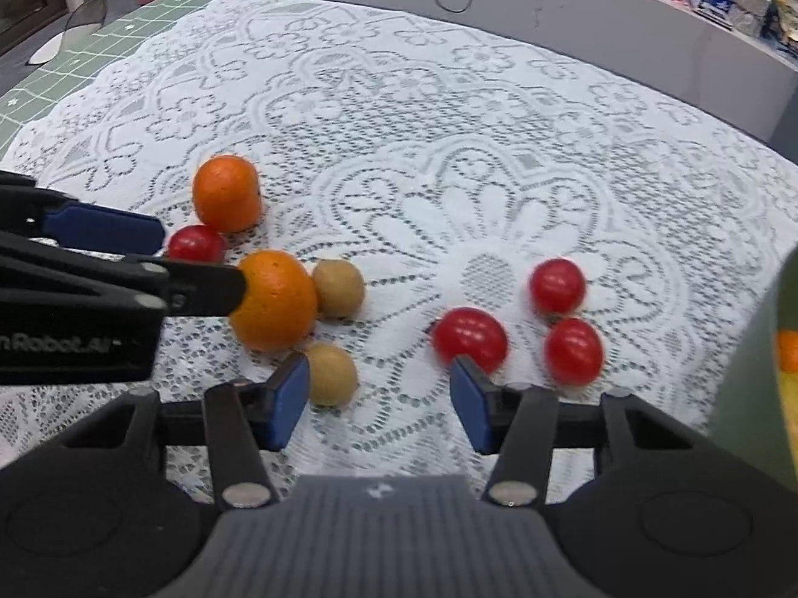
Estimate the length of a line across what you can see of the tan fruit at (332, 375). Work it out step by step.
Actual span: about 2.6 cm
Endpoints: (329, 344), (335, 406)
Apparent span = sqrt((335 - 329)^2 + (406 - 344)^2) = 62 px
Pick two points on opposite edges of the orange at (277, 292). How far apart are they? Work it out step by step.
Actual span: about 4.5 cm
Endpoints: (267, 351), (284, 252)
Apparent span = sqrt((284 - 267)^2 + (351 - 252)^2) = 100 px
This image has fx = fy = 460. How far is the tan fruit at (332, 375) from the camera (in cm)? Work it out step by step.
Depth = focal length * actual span / apparent span = 460 * 2.6 / 62 = 19.3 cm
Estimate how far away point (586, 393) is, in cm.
19.7
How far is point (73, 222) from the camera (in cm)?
14.6
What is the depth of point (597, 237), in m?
0.261
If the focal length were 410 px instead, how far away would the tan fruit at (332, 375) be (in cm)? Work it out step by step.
Depth = focal length * actual span / apparent span = 410 * 2.6 / 62 = 17.2 cm
